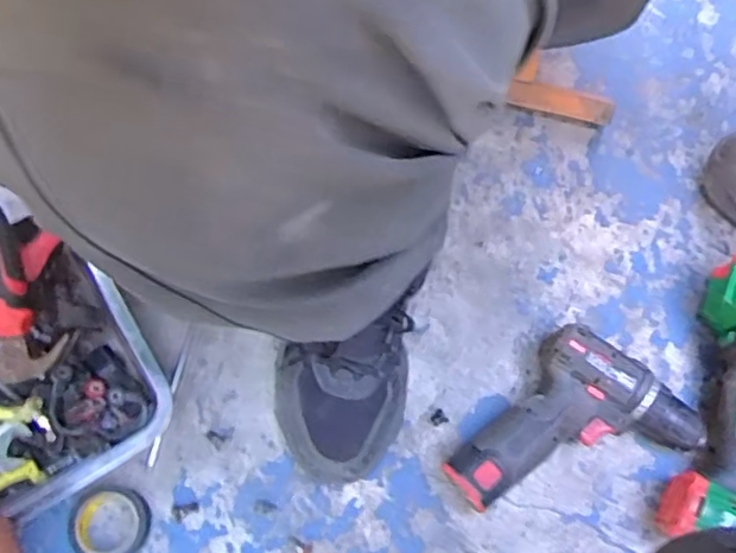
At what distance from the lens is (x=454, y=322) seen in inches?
26.33

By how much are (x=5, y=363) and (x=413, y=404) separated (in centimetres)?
35.6

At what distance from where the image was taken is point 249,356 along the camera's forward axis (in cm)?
65.4

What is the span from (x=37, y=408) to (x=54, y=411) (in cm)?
1.4

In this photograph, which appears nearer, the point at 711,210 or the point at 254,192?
the point at 254,192

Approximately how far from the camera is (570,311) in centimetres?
66.9

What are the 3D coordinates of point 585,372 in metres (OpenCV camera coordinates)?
(0.189, 0.083, 0.599)

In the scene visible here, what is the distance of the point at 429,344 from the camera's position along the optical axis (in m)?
0.659

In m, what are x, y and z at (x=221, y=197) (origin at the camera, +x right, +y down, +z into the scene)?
(-0.058, -0.031, 0.277)

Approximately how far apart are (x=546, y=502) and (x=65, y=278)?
0.484 metres

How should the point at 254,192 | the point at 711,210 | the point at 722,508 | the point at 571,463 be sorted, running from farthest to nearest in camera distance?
the point at 711,210
the point at 571,463
the point at 722,508
the point at 254,192

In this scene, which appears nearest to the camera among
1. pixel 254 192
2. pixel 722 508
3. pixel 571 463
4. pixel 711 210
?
pixel 254 192

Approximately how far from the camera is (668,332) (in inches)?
25.99

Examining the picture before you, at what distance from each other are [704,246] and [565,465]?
26.3 centimetres

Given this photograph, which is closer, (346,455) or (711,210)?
(346,455)

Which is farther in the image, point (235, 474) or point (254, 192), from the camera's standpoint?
point (235, 474)

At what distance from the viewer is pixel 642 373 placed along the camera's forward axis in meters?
0.595

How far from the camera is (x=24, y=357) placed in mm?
597

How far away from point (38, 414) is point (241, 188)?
0.407 metres

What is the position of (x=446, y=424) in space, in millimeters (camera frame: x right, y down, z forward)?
(72, 134, 630)

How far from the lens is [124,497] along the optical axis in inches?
23.61

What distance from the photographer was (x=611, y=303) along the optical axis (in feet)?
2.206

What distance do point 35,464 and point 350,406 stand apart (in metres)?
0.267
